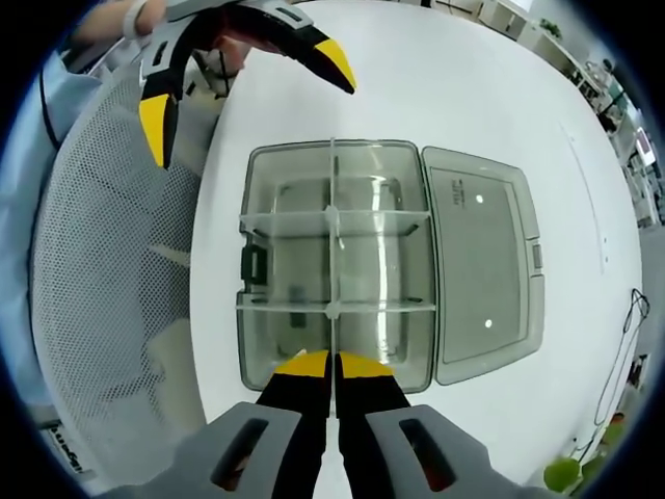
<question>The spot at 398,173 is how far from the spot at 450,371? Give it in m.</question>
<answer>About 0.149 m.</answer>
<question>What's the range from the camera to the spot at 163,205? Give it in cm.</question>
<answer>About 19.3 cm.</answer>
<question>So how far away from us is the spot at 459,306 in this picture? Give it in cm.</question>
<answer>About 12.7 cm.</answer>
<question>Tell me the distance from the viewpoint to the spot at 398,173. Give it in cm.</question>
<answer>About 15.8 cm.</answer>
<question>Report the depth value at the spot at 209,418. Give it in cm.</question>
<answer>About 14.9 cm.</answer>
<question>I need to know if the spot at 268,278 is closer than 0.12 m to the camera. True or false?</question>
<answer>False.</answer>
